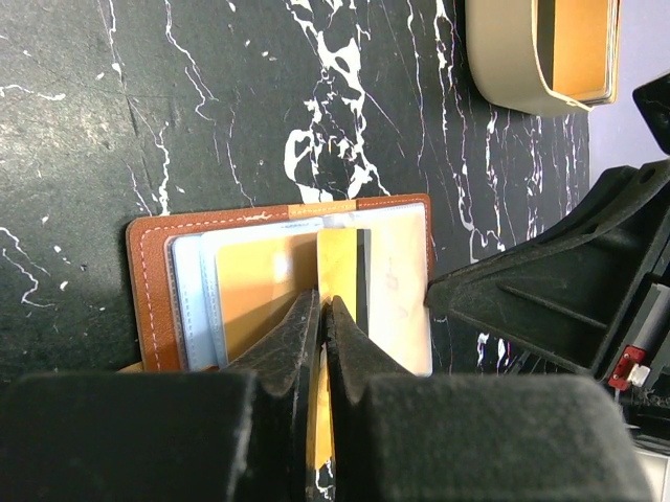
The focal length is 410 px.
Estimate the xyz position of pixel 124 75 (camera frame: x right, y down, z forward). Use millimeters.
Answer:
(-55, -48, 110)

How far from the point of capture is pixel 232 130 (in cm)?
13.7

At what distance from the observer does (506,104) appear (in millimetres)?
277

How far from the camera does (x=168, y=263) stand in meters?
0.12

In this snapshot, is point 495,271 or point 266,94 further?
point 495,271

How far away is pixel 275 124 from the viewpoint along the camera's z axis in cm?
15.0

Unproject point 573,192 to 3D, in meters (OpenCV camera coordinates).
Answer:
(0.295, -0.073, 0.489)

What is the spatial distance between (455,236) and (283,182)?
146 mm

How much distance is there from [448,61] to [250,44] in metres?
0.15

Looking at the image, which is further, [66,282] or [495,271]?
[495,271]

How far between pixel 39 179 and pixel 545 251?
192mm

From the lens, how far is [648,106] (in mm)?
212

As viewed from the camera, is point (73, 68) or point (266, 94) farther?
point (266, 94)

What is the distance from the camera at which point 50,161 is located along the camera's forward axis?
99mm

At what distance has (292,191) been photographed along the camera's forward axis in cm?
15.7

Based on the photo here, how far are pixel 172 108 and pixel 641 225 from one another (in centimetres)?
19.3

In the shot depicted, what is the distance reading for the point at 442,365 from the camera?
254 mm

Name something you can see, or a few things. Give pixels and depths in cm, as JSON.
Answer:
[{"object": "pale blue card", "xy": [193, 304], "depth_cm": 12.1}, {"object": "open card holder", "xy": [152, 293], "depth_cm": 11.4}, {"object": "tabletop", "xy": [156, 105], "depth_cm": 11.7}, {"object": "yellow credit card", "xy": [341, 266], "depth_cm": 16.4}]
